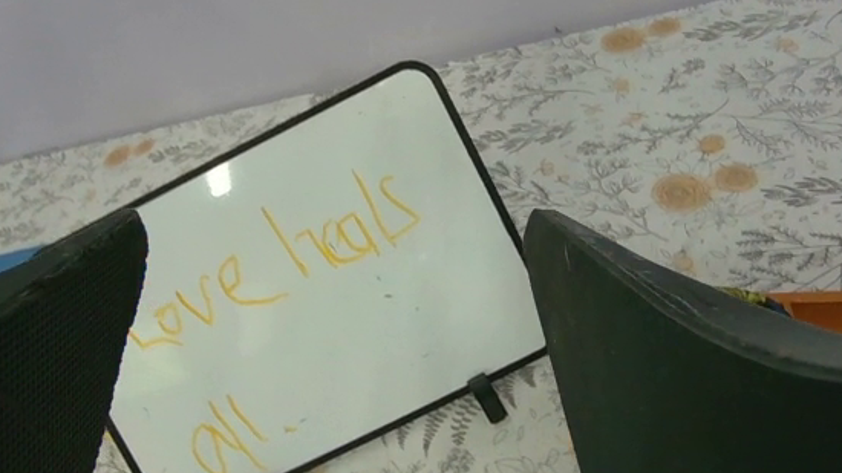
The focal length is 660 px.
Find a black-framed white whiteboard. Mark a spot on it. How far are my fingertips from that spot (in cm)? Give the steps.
Where the fingertips would meet: pixel (338, 227), depth ≈ 14.9 cm
Black-framed white whiteboard: pixel (337, 299), depth ≈ 42.5 cm
Ahead = object depth - fingertip depth = 42.5 - 14.9 = 27.6 cm
Right of the fingertips ≈ -0.2 cm
Down from the fingertips ≈ 8.0 cm
Total distance = √(ahead² + right² + down²) = √(27.6² + (-0.2)² + 8.0²) = 28.7 cm
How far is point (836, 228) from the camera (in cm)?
44.2
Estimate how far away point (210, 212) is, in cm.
42.1
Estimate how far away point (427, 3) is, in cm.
68.9
